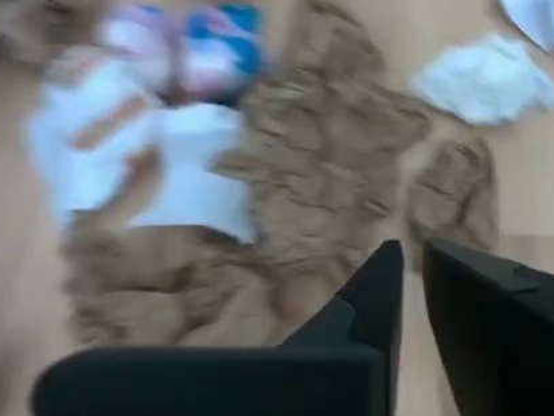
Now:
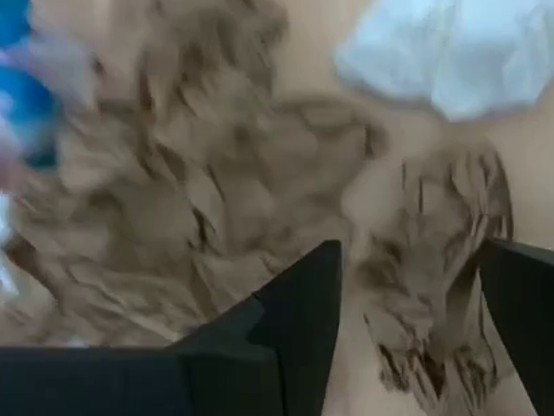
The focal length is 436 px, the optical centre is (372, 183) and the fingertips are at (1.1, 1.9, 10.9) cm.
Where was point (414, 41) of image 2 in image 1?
[458, 78]
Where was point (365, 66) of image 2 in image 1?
[426, 88]
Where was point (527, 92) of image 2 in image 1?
[509, 114]
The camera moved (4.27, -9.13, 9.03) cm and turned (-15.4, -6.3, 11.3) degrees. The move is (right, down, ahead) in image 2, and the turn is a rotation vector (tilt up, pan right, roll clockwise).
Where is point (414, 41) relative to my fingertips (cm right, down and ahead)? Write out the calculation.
In image 1: (458, 78)
Lens distortion: small
Without the rotation = (458, 78) rotated by (15.4, 6.3, -11.3) degrees = (484, -86)
Parallax in y = -86 - 41 = -127 px
Pixels from centre = -86 - 183 = -269 px
Depth = (focal length * move down - pixels from centre * move ahead) / parallax = (436 * (-9.13) - (-269) * 9.03) / (-127) = (-3980.68 - (-2429.07)) / (-127) = -1551.61 / (-127) = 12.2 cm
Right of the camera = (x - centre x) * depth / focal length = (414 - 372) * 12.2 / 436 = 1.2 cm
Down from the camera = (y - centre y) * depth / focal length = (41 - 183) * 12.2 / 436 = -4.0 cm
From the fingertips = (right, down, depth) - fingertips = (1.2, -4.0, 12.2) - (1.1, 1.9, 10.9) = (0.1, -5.9, 1.3) cm
Between the fingers? no
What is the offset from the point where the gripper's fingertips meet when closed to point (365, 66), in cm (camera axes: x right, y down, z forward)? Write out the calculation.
In image 1: (426, 88)
Lens distortion: small
Without the rotation = (426, 88) rotated by (15.4, 6.3, -11.3) degrees = (449, -64)
Parallax in y = -64 - 66 = -130 px
Pixels from centre = -64 - 183 = -247 px
Depth = (focal length * move down - pixels from centre * move ahead) / parallax = (436 * (-9.13) - (-247) * 9.03) / (-130) = (-3980.68 - (-2230.41)) / (-130) = -1750.27 / (-130) = 13.5 cm
Right of the camera = (x - centre x) * depth / focal length = (365 - 372) * 13.5 / 436 = -0.2 cm
Down from the camera = (y - centre y) * depth / focal length = (66 - 183) * 13.5 / 436 = -3.6 cm
From the fingertips = (right, down, depth) - fingertips = (-0.2, -3.6, 13.5) - (1.1, 1.9, 10.9) = (-1.3, -5.5, 2.6) cm
Between the fingers? no
